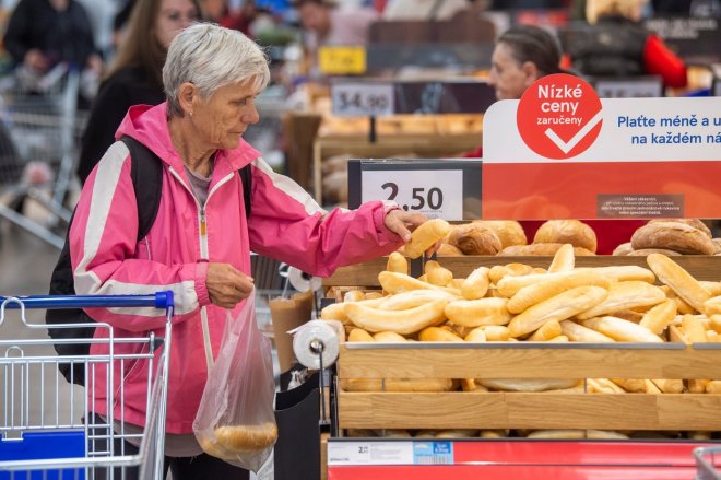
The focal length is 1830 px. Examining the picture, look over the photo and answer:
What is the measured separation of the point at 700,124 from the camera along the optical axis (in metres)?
4.77

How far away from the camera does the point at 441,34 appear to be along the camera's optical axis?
15.1 m

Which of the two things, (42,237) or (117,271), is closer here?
(117,271)

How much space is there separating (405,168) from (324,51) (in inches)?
371

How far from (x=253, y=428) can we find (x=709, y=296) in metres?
1.12

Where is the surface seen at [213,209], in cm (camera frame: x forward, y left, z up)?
(455, 36, 8)

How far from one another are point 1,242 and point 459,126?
589 centimetres

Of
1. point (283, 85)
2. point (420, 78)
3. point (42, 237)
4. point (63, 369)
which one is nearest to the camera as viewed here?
point (63, 369)

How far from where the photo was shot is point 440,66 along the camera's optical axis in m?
14.0

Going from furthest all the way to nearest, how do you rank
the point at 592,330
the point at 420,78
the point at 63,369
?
1. the point at 420,78
2. the point at 63,369
3. the point at 592,330

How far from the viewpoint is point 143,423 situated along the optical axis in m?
4.47

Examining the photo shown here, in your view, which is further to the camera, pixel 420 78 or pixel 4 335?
pixel 420 78

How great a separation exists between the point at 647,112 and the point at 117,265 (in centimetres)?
145

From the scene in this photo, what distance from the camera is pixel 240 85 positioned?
4438 mm

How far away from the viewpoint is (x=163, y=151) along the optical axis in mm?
4459

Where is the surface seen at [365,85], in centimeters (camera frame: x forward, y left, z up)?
(1066, -3, 90)

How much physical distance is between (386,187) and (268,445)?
109cm

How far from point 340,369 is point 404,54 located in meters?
10.6

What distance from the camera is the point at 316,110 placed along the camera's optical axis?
13.5 m

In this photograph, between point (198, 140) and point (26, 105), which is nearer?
point (198, 140)

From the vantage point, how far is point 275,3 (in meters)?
28.8

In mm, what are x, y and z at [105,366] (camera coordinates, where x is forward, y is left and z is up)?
(4506, 627, -312)

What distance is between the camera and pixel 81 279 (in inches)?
168
